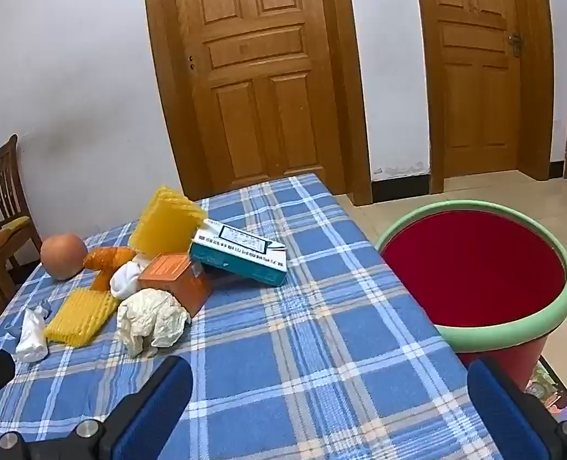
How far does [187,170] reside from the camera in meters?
1.676

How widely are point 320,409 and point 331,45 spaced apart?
1790 mm

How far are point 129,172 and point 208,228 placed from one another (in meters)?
1.553

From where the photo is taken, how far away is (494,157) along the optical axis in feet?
6.369

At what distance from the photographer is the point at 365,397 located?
181 millimetres

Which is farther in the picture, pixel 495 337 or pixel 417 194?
pixel 417 194

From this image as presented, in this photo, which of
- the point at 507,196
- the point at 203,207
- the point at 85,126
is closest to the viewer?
the point at 203,207

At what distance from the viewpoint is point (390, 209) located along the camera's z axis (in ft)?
5.569

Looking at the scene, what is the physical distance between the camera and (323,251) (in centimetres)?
34.4

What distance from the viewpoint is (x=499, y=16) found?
1.503 m

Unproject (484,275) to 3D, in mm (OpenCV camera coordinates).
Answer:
(295, 64, 426)

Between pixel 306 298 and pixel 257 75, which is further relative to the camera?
pixel 257 75

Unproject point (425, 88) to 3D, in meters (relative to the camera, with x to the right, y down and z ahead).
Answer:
(0.716, -0.763, 1.534)

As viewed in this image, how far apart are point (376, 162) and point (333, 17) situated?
827 mm

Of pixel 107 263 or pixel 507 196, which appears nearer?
pixel 107 263

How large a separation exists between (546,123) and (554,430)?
7.781 feet

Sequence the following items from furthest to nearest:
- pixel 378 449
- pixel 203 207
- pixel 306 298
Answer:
pixel 203 207 > pixel 306 298 > pixel 378 449

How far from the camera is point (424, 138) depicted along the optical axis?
1.656 metres

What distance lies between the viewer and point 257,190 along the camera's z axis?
1.814 ft

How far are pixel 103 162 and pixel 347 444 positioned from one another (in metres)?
1.822

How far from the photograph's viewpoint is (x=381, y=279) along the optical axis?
0.930 ft

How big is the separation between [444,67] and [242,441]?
210.1 centimetres

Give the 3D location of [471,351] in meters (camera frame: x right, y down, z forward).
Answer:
(0.153, 0.098, 0.229)
